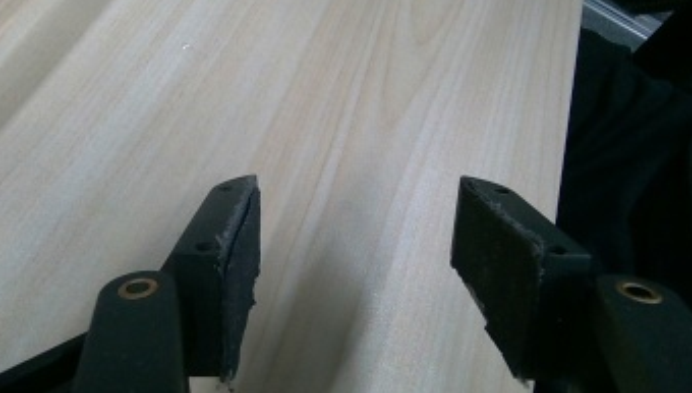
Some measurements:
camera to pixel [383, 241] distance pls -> I'd estimate 14.1 cm.
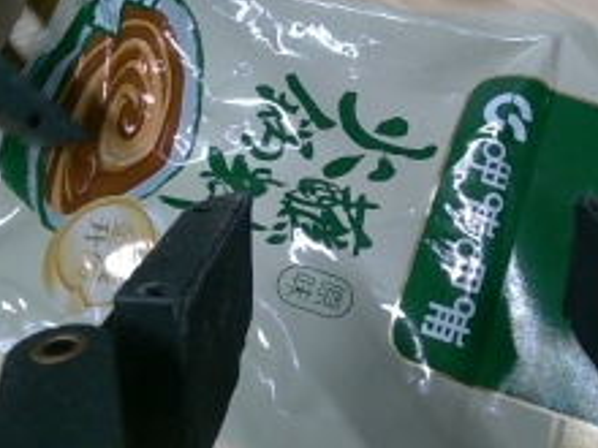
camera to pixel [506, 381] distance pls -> I'd estimate 12.2 cm.
